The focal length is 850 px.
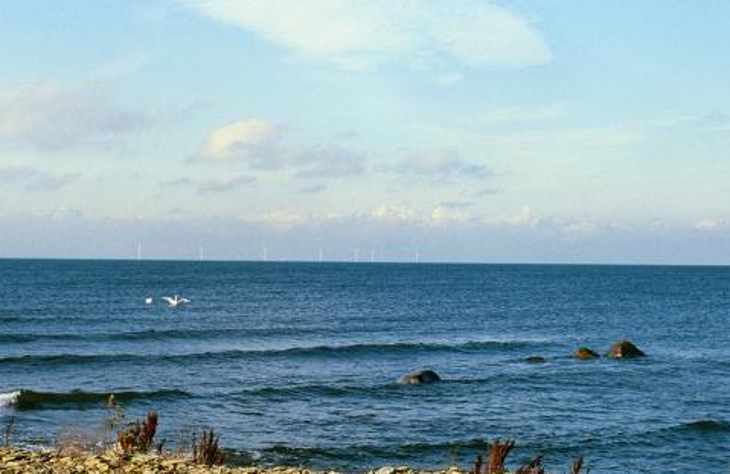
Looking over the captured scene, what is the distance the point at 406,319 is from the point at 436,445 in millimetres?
48775

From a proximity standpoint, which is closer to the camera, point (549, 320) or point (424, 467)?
point (424, 467)

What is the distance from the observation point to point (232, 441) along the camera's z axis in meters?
22.9

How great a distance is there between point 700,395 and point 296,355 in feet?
65.8

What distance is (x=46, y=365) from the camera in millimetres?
38593

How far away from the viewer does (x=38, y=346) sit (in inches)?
1788

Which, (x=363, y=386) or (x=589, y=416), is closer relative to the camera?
(x=589, y=416)

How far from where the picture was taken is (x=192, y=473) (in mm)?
14064

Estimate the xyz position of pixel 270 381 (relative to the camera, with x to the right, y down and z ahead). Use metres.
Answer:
(-3.91, 6.01, 35.07)

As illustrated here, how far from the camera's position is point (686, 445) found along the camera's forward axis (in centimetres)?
2515

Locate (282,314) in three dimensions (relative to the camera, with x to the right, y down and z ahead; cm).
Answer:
(-726, 687, 7479)

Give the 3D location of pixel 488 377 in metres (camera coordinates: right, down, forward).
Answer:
(5.54, 6.32, 38.54)

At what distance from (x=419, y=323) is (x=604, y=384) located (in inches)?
1225

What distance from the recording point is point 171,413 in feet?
90.1

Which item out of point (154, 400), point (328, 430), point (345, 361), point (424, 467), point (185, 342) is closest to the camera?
point (424, 467)

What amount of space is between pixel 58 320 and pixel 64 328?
550cm

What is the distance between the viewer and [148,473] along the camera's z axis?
13929 millimetres

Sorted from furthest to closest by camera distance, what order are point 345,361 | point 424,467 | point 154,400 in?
point 345,361, point 154,400, point 424,467

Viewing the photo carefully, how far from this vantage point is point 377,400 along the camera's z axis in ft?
103

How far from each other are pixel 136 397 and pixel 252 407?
492 centimetres

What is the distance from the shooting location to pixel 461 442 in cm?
2367

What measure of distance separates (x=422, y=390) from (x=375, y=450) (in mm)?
11848

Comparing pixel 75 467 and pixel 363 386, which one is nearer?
pixel 75 467
